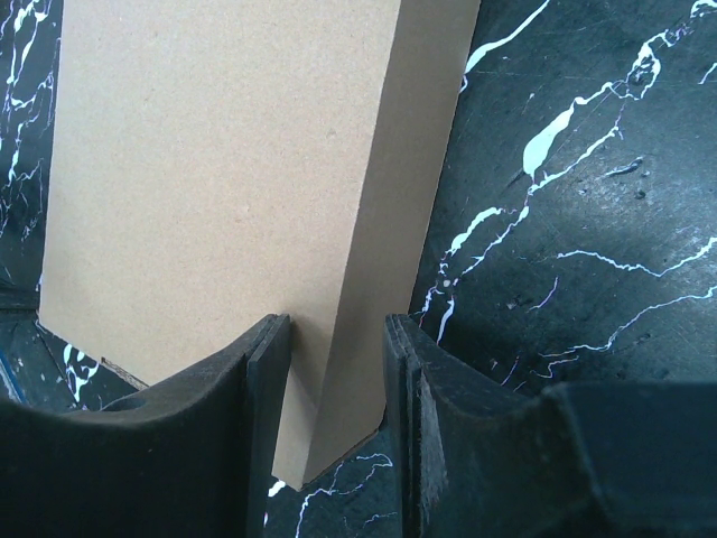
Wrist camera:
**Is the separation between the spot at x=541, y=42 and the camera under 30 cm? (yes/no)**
Yes.

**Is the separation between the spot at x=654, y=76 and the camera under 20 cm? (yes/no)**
Yes.

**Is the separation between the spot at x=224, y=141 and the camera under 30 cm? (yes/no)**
Yes.

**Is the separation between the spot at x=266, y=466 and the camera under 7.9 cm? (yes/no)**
No.

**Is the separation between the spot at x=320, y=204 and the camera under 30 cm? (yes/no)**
Yes.

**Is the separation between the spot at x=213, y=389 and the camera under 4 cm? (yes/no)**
No.

